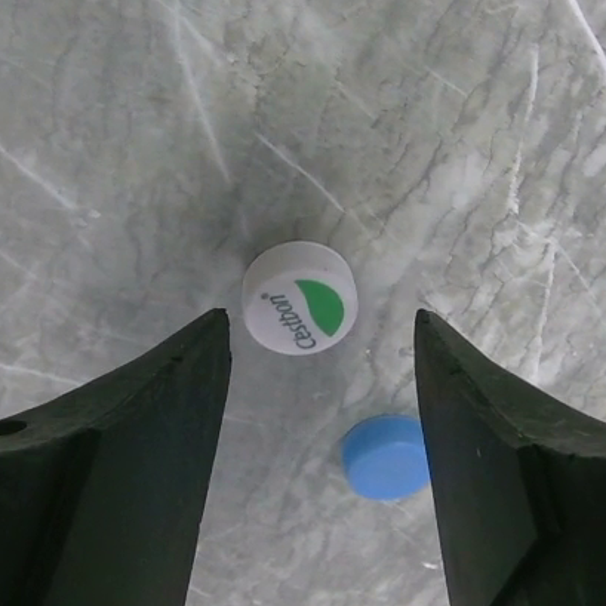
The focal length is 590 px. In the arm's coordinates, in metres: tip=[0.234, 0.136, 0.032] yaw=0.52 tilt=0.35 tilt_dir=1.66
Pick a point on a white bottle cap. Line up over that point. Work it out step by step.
White bottle cap: at (301, 300)
Going straight down, the gripper lands at: (315, 302)
Offset right in the image ~ -0.003 m
Offset up in the image ~ 0.001 m
Image right, in the arm's axes = (cos(yaw), sin(yaw)) = (cos(0.52), sin(0.52)) = (0.868, 0.497)
Image up, in the arm's axes = (-sin(yaw), cos(yaw)) = (-0.497, 0.868)
Move = offset right * image right + offset up * image up = -0.003 * (0.868, 0.497) + 0.001 * (-0.497, 0.868) = (-0.003, -0.001) m
Target = tip + move = (0.234, 0.136) + (-0.003, -0.001) = (0.231, 0.135) m
Length of the move = sqrt((-0.003)**2 + (-0.001)**2) = 0.003 m
Lined up to begin with (within 0.02 m)? 0.003 < 0.02, so yes
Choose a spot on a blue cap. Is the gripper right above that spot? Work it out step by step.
Blue cap: at (383, 451)
Going straight down, the gripper lands at: (315, 302)
Offset right in the image ~ 0.022 m
Offset up in the image ~ -0.069 m
Image right, in the arm's axes = (cos(yaw), sin(yaw)) = (cos(0.52), sin(0.52)) = (0.868, 0.497)
Image up, in the arm's axes = (-sin(yaw), cos(yaw)) = (-0.497, 0.868)
Move = offset right * image right + offset up * image up = 0.022 * (0.868, 0.497) + (-0.069) * (-0.497, 0.868) = (0.053, -0.049) m
Target = tip + move = (0.234, 0.136) + (0.053, -0.049) = (0.287, 0.087) m
Length of the move = sqrt(0.053**2 + (-0.049)**2) = 0.072 m
Lined up (within 0.02 m)? 0.072 >= 0.02, so no
